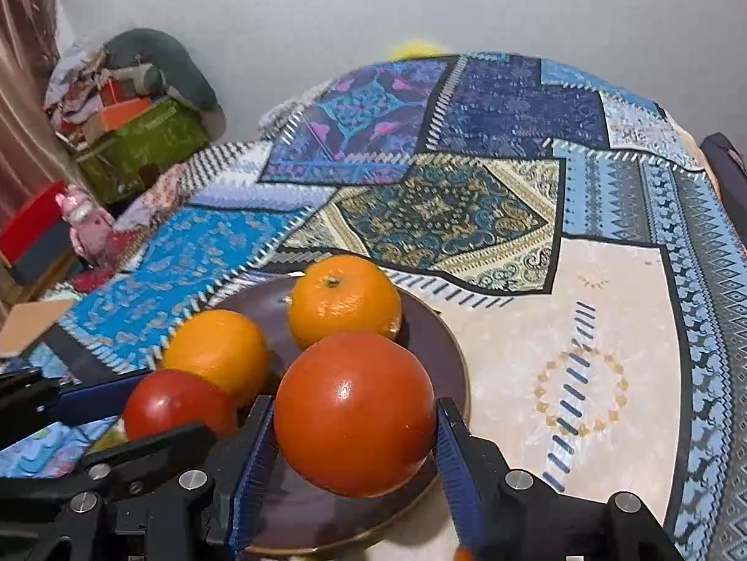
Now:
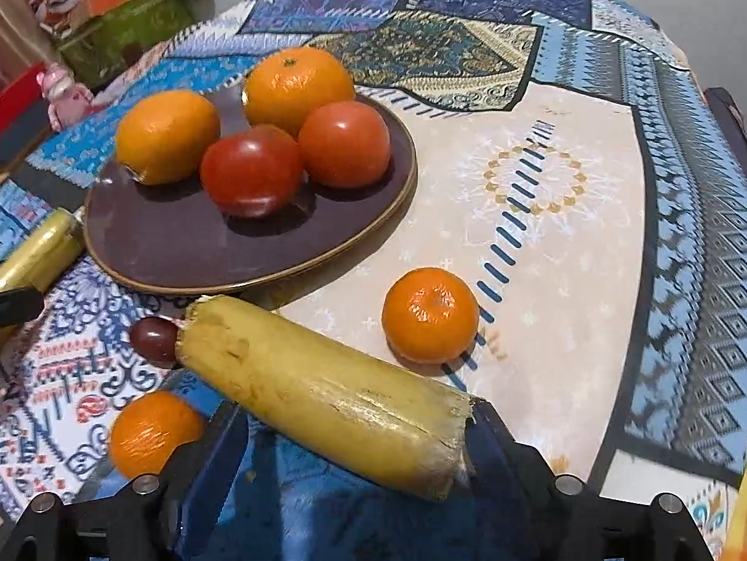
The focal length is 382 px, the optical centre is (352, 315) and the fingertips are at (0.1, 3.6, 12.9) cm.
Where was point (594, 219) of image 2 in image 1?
[635, 433]
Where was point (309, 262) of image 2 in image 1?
[386, 521]
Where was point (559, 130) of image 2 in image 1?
[600, 318]
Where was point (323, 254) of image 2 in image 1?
[399, 512]
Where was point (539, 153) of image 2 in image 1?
[584, 358]
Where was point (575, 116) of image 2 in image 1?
[611, 284]
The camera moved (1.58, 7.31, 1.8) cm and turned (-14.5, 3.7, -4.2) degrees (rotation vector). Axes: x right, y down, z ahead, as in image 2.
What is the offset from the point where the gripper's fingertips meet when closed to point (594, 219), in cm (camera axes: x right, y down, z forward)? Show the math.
Same point in image 1: (635, 433)
Lens distortion: too large to triangulate
Estimated depth ≈ 14.7 cm
Right of the camera ≈ 11.2 cm
Down from the camera ≈ -4.5 cm
Offset = (right, down, depth) - fingertips = (11.2, -4.5, 14.7) - (0.1, 3.6, 12.9) = (11.1, -8.1, 1.8) cm
Is that point where the fingertips would close? no
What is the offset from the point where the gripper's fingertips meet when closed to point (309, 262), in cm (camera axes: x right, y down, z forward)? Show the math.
Same point in image 1: (386, 521)
Lens distortion: too large to triangulate
Estimated depth ≈ 15.2 cm
Right of the camera = (x - centre x) × depth / focal length = (309 - 352) × 15.2 / 382 = -1.7 cm
Down from the camera = (y - centre y) × depth / focal length = (262 - 315) × 15.2 / 382 = -2.1 cm
Offset = (right, down, depth) - fingertips = (-1.7, -2.1, 15.2) - (0.1, 3.6, 12.9) = (-1.8, -5.7, 2.3) cm
Is that point where the fingertips would close? no
